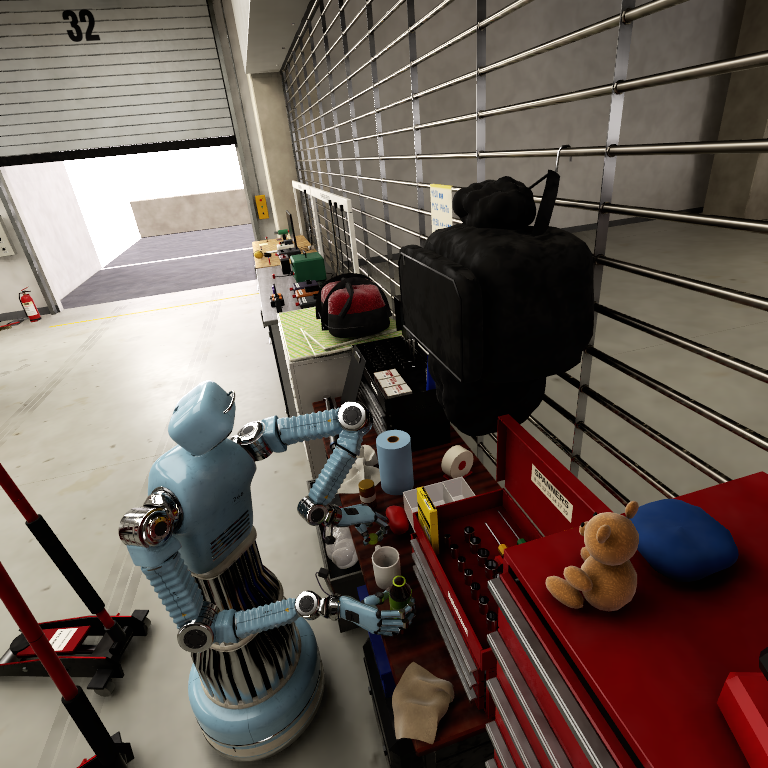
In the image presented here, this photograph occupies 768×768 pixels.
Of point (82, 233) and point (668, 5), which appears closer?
point (668, 5)

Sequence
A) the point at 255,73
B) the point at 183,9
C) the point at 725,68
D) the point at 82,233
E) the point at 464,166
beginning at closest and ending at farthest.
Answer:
the point at 725,68, the point at 255,73, the point at 183,9, the point at 464,166, the point at 82,233

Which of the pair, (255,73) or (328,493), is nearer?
(328,493)

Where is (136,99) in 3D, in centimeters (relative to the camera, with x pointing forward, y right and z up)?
(649.0, -346.1, 397.9)

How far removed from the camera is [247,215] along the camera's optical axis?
15.377m

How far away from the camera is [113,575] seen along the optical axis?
7.960ft

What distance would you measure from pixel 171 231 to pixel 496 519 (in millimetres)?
16320

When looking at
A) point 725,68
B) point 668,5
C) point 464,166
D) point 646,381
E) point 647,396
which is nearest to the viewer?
point 725,68

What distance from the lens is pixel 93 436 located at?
12.298 feet

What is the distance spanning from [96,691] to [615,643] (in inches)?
85.09

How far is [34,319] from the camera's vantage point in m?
7.018

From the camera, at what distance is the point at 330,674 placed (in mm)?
1861

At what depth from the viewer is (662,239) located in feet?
26.371

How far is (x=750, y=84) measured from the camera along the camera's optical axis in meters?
7.974

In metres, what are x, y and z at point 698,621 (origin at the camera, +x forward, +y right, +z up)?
(0.511, 0.346, -0.262)

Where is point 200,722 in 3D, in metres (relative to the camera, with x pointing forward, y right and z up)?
(1.564, -0.618, -1.141)

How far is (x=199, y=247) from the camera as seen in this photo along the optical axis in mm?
11995

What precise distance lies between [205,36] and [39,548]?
22.556 ft

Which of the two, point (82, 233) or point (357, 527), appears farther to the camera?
point (82, 233)

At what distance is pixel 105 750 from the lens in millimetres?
1420

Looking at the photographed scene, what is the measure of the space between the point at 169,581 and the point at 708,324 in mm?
5219

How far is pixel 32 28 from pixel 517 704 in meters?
8.616

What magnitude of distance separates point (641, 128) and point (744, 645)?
1069.6 centimetres
